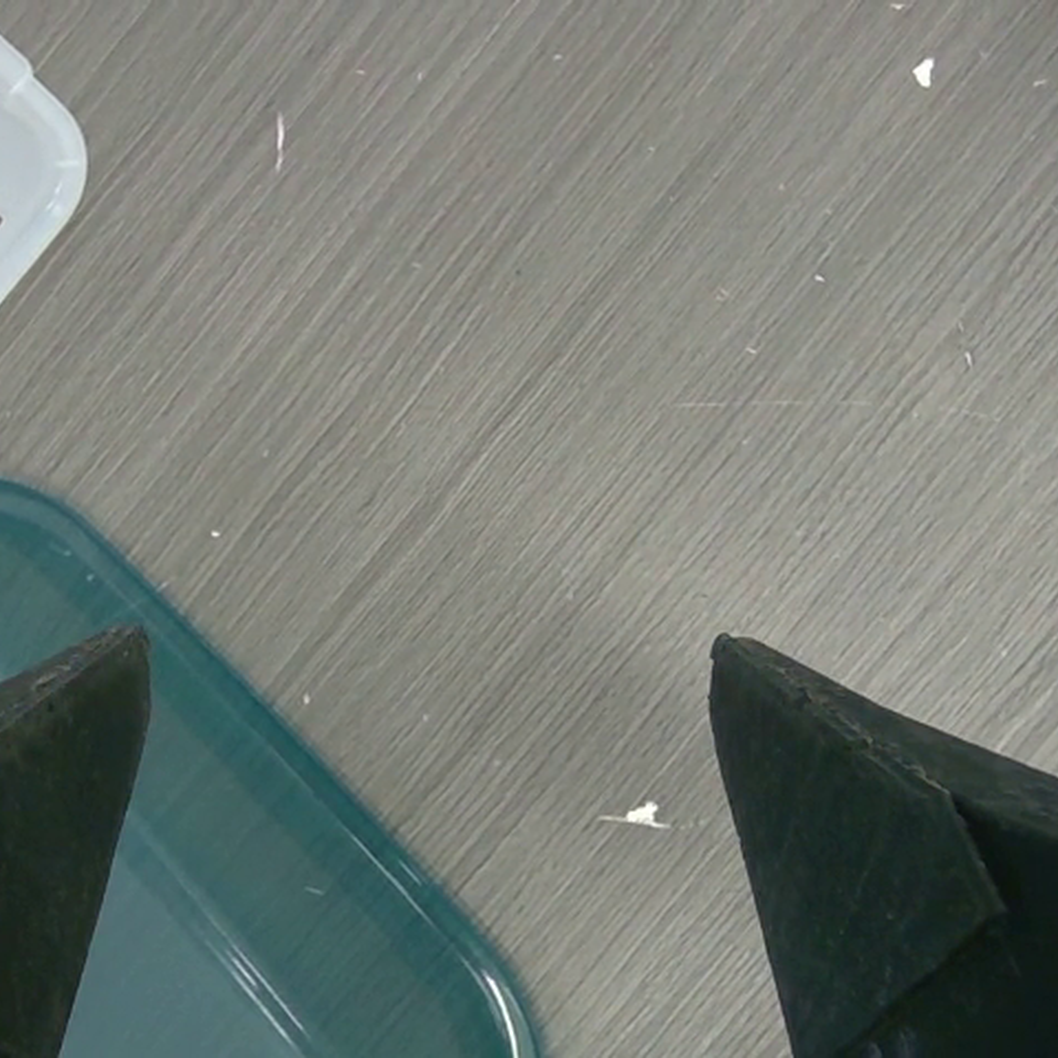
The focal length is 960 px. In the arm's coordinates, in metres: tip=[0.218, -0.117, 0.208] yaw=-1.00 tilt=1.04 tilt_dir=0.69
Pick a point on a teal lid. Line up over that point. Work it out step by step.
Teal lid: at (283, 942)
Going straight down, the gripper lands at: (548, 668)
Error right in the image ≈ -0.097 m
Error up in the image ≈ -0.098 m
Image right, in the arm's axes = (cos(yaw), sin(yaw)) = (cos(-1.00), sin(-1.00)) = (0.540, -0.841)
Image up, in the arm's axes = (-sin(yaw), cos(yaw)) = (0.841, 0.540)
Move = error right × image right + error up × image up = -0.097 × (0.540, -0.841) + (-0.098) × (0.841, 0.540) = (-0.135, 0.029) m
Target = tip + move = (0.218, -0.117) + (-0.135, 0.029) = (0.083, -0.088) m
Length of the move = √((-0.135)² + 0.029²) = 0.138 m
Lined up before the move (within 0.02 m)? 0.138 ≥ 0.02, so no
